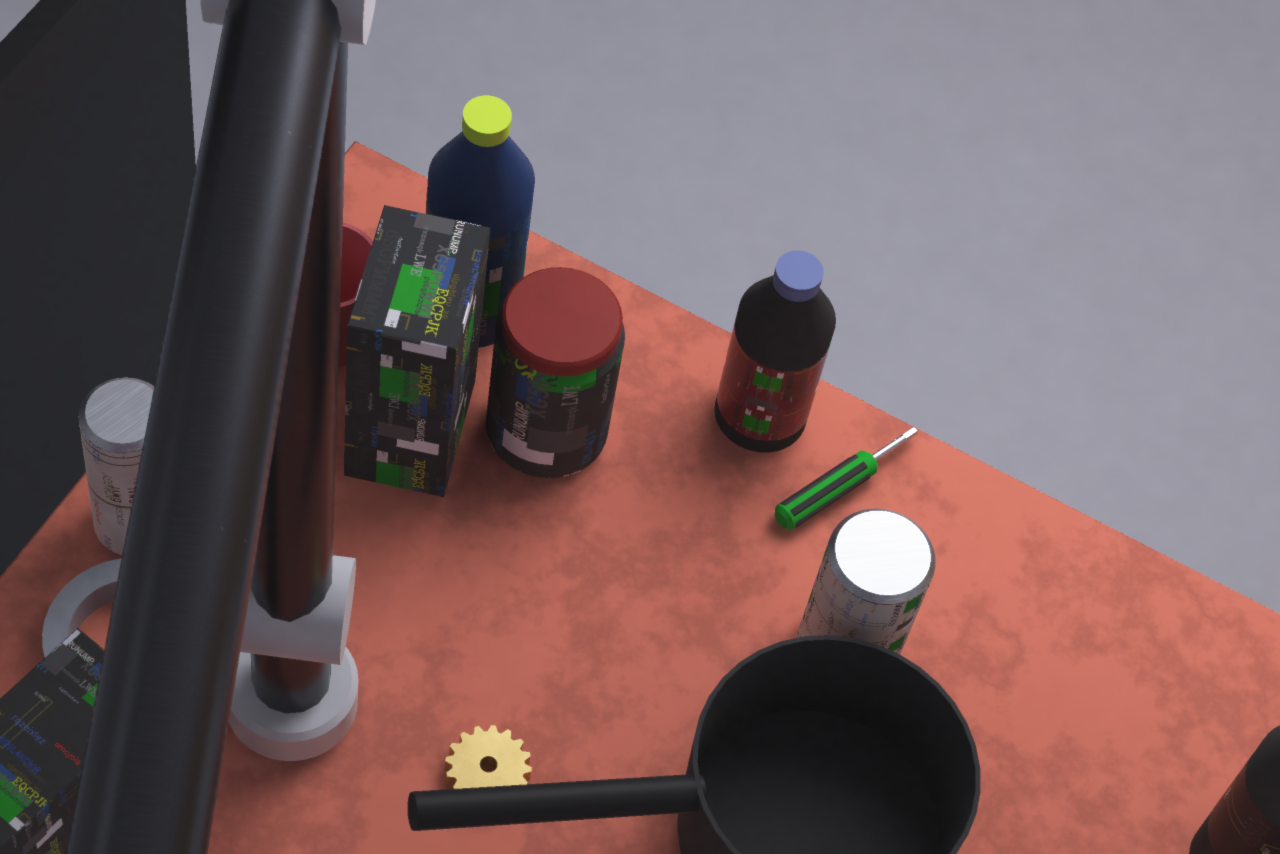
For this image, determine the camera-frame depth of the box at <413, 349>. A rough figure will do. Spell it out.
one hundred fifty-four centimetres
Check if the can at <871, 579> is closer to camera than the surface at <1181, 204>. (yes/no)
yes
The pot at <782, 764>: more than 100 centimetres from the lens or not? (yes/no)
yes
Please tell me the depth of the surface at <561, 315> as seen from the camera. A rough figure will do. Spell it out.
one hundred sixty centimetres
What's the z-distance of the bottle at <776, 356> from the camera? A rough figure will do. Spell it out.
one hundred sixty-three centimetres
